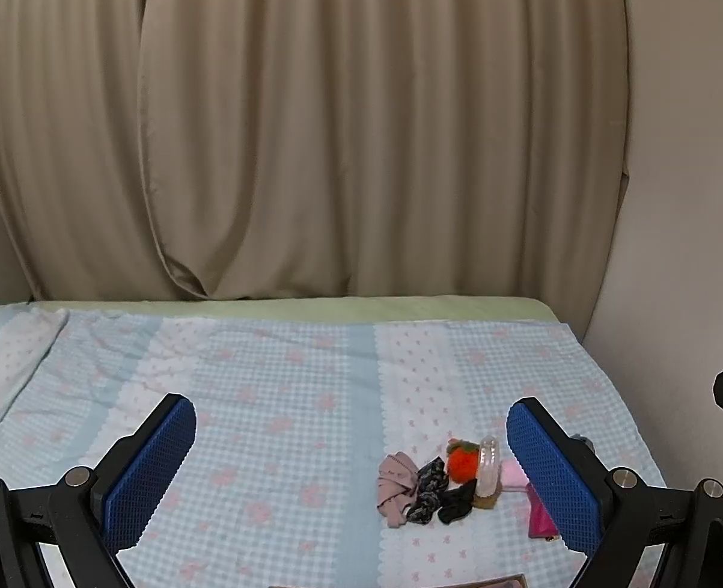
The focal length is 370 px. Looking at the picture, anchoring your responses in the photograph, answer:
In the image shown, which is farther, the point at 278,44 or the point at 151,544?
the point at 278,44

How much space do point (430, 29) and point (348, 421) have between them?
0.903 metres

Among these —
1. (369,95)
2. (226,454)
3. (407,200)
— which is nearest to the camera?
(226,454)

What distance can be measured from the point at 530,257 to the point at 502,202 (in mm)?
211

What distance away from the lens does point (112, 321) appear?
994 millimetres

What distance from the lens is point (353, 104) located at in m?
0.798

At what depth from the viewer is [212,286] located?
37.36 inches

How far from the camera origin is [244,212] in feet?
2.913

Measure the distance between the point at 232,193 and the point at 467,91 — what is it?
63.2 cm

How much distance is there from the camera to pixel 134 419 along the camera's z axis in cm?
65.8

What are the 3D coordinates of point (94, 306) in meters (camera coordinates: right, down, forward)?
(-0.898, 0.036, 0.997)

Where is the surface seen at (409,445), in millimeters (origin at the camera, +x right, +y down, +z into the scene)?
(92, 284, 644)

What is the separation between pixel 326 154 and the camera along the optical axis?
83.9 cm

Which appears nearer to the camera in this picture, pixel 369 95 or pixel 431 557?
pixel 431 557

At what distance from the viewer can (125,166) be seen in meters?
0.772

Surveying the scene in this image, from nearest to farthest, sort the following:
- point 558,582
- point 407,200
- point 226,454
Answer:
1. point 558,582
2. point 226,454
3. point 407,200

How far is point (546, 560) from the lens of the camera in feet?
1.339

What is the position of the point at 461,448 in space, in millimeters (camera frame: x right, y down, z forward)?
(177, 269, 587)

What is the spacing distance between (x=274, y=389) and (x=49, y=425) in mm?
591

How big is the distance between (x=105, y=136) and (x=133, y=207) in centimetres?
21.9

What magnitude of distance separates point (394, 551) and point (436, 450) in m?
0.219

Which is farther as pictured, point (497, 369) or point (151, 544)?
point (497, 369)

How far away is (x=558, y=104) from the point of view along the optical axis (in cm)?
76.9
